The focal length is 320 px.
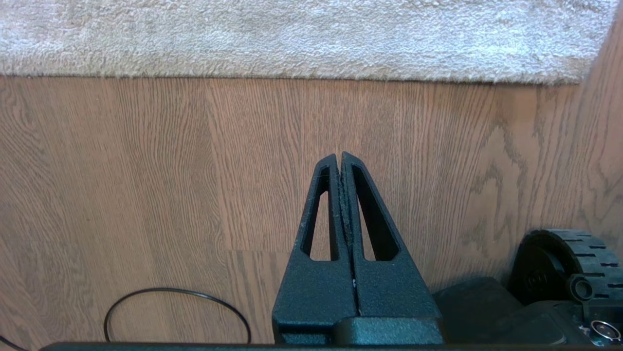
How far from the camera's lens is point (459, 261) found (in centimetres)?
52.0

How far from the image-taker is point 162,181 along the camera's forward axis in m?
0.48

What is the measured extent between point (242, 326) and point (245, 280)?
11.2cm

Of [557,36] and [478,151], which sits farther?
[478,151]

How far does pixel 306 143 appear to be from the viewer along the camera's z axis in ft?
1.47

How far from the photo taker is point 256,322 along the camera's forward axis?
600 millimetres

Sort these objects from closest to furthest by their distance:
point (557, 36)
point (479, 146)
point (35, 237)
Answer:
point (557, 36) → point (479, 146) → point (35, 237)

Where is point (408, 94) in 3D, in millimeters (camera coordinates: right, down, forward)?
(128, -116, 412)

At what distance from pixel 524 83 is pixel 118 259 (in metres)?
0.69

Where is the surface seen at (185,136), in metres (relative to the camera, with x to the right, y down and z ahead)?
(-0.181, -0.067, 0.452)

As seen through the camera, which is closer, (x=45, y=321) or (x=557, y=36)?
(x=557, y=36)

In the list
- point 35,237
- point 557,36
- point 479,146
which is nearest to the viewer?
point 557,36

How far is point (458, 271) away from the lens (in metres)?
0.53

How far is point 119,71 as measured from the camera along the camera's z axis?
0.41m

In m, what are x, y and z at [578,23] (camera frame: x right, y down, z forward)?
(0.306, -0.183, 0.355)

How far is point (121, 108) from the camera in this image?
439 mm

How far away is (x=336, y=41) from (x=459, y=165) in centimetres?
24.6

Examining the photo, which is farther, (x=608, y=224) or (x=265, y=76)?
(x=608, y=224)

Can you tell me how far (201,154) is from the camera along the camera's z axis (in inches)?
18.21

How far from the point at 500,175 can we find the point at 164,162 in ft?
1.63

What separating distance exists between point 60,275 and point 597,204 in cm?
91.0

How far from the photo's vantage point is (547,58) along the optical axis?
36.3 cm

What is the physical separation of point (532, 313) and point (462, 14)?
1.112ft
